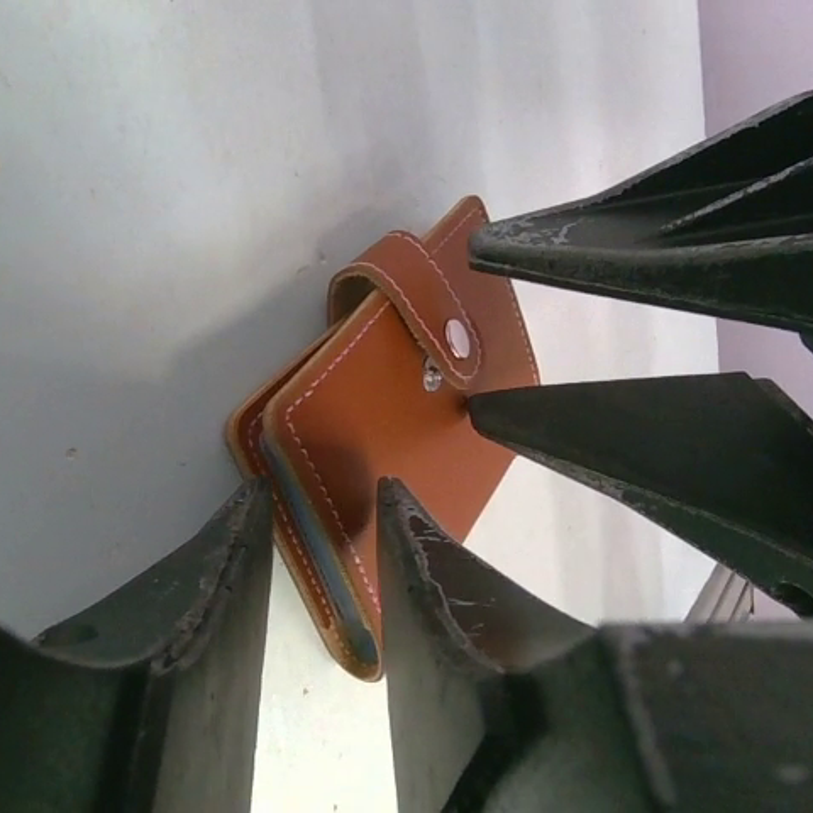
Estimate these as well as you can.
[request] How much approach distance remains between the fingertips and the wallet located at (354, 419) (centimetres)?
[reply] 1.2 cm
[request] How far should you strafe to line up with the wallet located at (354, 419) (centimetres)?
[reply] right 0.7 cm
